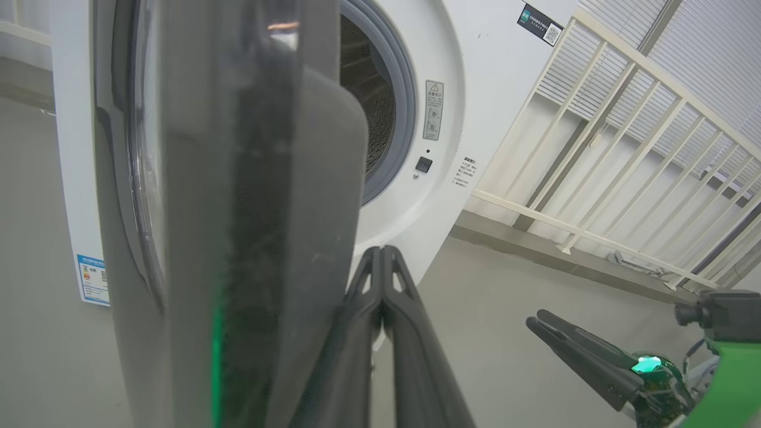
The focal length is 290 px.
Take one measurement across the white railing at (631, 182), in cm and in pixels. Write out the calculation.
Actual span ≈ 79.4 cm
Endpoints: (594, 242), (689, 91)
Span in the image = √((689 - 594)² + (242 - 91)²) = 178 px
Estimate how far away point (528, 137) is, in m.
1.33
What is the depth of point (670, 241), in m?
1.63
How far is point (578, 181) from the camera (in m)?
1.43
